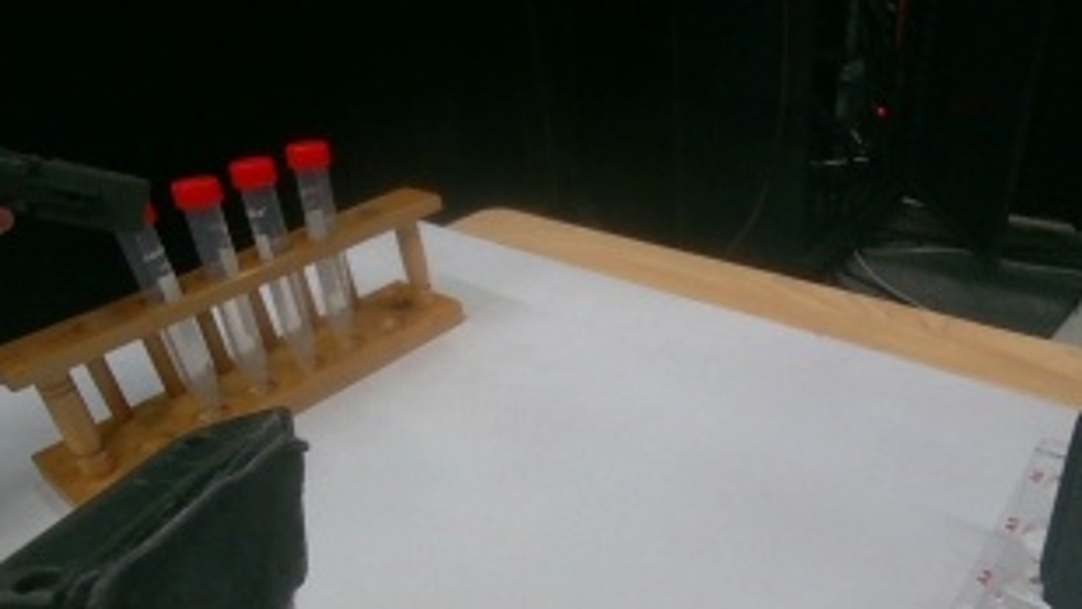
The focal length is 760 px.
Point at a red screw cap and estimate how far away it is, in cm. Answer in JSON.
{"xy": [309, 155], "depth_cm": 39.6}
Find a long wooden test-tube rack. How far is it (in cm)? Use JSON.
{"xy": [400, 316], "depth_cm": 48.2}
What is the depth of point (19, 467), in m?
0.406
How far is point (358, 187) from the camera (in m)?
1.403
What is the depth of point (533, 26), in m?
1.486
